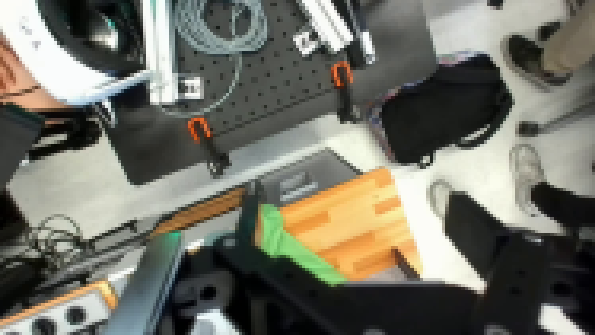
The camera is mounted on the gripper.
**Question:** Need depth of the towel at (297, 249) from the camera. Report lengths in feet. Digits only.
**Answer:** 2.7

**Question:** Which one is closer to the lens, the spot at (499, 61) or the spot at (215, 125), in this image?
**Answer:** spot at (215, 125)

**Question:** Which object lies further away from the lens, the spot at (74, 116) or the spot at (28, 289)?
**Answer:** spot at (28, 289)

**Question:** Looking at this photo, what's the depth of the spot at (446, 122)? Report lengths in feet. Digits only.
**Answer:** 3.9

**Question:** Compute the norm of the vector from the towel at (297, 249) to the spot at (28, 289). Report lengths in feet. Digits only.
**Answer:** 3.5

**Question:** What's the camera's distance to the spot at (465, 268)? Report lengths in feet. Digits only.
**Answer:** 4.8

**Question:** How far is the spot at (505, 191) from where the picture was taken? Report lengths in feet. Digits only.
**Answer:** 4.7

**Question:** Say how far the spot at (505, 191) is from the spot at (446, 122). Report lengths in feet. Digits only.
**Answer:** 1.6

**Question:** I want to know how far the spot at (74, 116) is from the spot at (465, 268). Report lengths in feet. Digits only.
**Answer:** 5.0

